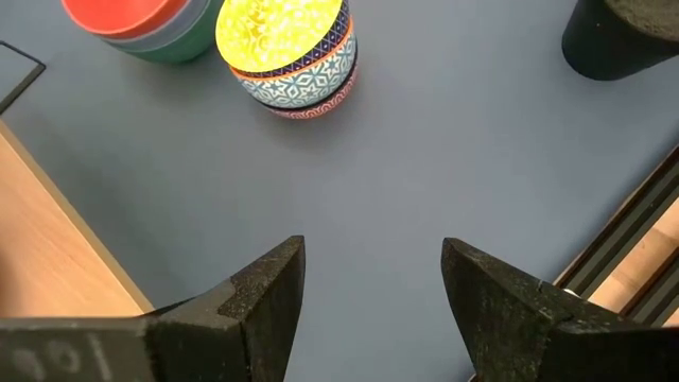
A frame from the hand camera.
up-down alignment to the top bowl located at x=270, y=30, tool frame: Up 3.2 inches.
the top bowl located at x=270, y=30 distance along gripper axis: 8.5 inches.
the top bowl located at x=270, y=30 L-R distance from jaws: Left 2.8 inches.
